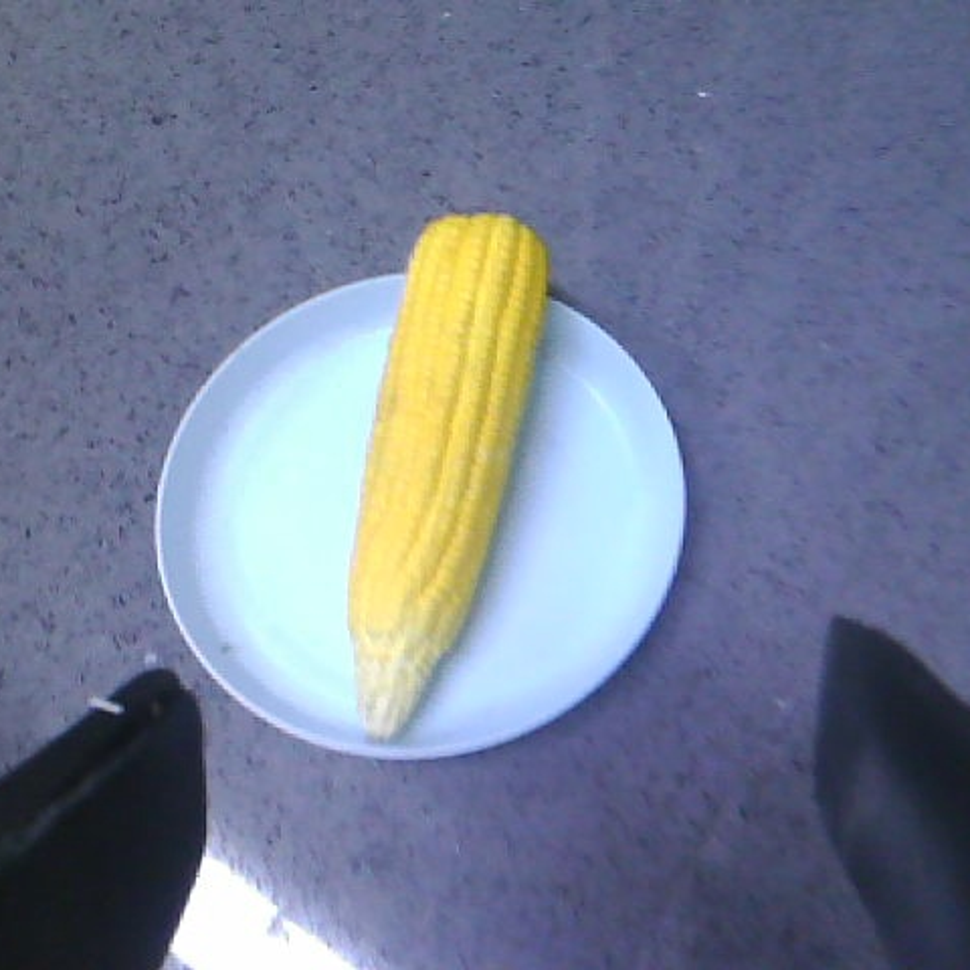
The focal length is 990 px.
With respect to the gripper tips, the lateral displacement of the plate at (257, 494) is 9cm left.
Measured along the approach axis, the fingertips are short of the plate at (257, 494) by 24cm.
The corn at (469, 324) sits 22cm from the gripper's fingertips.
